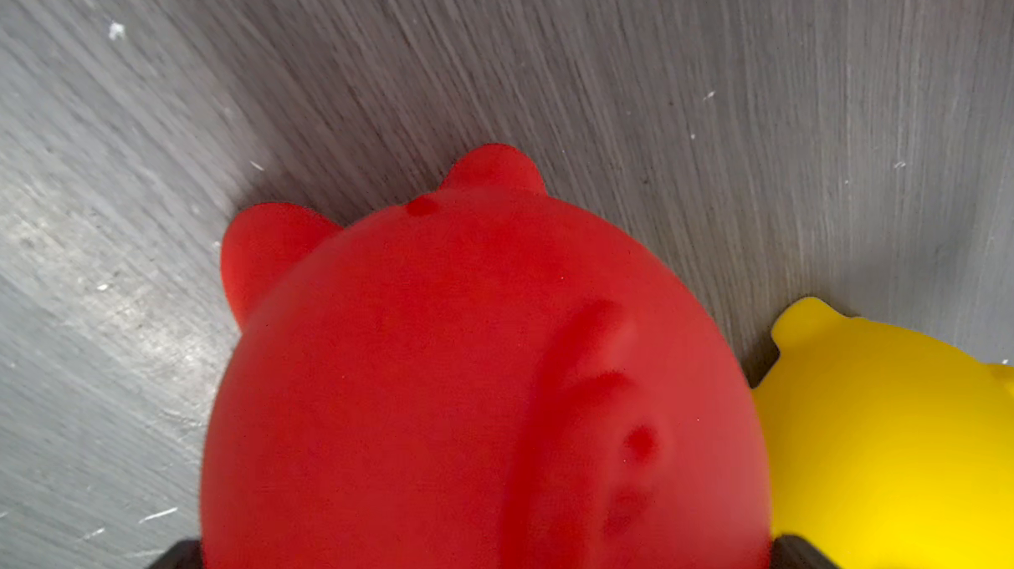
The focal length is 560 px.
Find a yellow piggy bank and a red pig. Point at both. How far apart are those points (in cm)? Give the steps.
Yellow piggy bank: pixel (911, 455), depth ≈ 19.4 cm
Red pig: pixel (488, 476), depth ≈ 7.1 cm
Difference in the image plane ≈ 15.3 cm
Depth difference = 19.4 − 7.1 = 12.3 cm
Straight-line distance = √(difference in the image plane² + depth difference²) = √(15.3² + 12.3²) = 19.6 cm
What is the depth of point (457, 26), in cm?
13.3
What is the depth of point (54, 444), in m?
0.148
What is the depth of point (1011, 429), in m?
0.192
